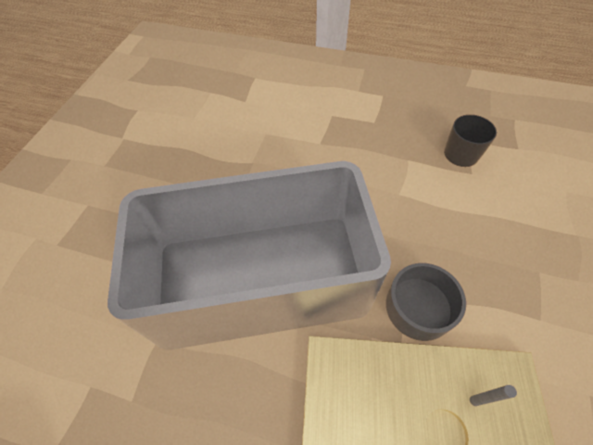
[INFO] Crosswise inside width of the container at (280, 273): 0.079 m
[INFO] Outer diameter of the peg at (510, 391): 0.006 m
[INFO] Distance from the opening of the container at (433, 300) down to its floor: 0.022 m
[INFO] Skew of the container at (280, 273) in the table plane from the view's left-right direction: 9 deg
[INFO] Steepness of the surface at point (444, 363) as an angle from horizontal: 0 deg
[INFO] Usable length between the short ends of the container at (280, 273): 0.151 m
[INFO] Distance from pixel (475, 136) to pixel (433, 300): 0.173 m
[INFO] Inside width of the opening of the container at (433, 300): 0.045 m
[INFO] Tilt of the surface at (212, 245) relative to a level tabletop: 0 deg
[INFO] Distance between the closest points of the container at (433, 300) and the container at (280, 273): 0.010 m
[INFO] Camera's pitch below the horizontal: 58 deg
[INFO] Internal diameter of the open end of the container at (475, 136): 0.035 m
